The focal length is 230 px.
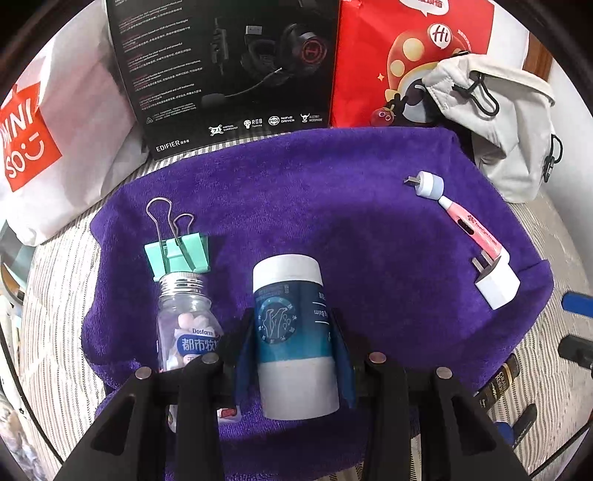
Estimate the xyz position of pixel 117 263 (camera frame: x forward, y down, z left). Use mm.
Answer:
(116, 5, 115)

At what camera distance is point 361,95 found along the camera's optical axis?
18.9 cm

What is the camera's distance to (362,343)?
0.281 feet

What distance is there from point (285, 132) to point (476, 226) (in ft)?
0.72

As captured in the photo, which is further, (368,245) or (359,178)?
(359,178)

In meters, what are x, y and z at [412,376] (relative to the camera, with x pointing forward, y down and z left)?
(0.068, 0.046, -0.045)

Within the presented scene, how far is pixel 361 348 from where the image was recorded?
82 mm

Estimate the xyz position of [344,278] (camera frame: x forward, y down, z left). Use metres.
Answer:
(0.140, 0.014, -0.032)

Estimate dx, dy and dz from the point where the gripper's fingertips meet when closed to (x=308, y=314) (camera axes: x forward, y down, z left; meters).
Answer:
(-0.037, -0.010, -0.007)

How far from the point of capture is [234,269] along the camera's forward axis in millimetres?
141

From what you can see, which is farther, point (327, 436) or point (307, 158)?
point (307, 158)

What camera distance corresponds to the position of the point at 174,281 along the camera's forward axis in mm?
106

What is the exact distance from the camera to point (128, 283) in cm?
11.8

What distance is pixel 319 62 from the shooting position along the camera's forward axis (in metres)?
0.16

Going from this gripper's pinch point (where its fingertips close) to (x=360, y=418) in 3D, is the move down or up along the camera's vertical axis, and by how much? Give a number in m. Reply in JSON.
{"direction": "down", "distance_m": 0.053}

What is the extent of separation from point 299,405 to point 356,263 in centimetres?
9.5

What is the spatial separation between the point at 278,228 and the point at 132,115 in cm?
20.2

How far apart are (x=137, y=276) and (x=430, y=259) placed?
207mm

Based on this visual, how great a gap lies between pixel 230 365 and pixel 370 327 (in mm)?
85

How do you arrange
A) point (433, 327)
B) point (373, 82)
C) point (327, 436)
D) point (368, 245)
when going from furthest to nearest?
point (373, 82)
point (368, 245)
point (433, 327)
point (327, 436)

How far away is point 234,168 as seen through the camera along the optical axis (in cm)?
16.3

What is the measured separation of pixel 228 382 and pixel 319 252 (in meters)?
0.10

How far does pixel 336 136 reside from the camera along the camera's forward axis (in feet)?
0.56

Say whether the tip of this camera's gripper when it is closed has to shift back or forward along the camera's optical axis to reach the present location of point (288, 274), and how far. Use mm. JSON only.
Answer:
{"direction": "back", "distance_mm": 29}

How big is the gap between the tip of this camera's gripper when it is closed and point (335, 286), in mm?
31

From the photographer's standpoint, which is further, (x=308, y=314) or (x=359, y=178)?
(x=359, y=178)

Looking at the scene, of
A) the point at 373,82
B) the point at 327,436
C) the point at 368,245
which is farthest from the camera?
the point at 373,82
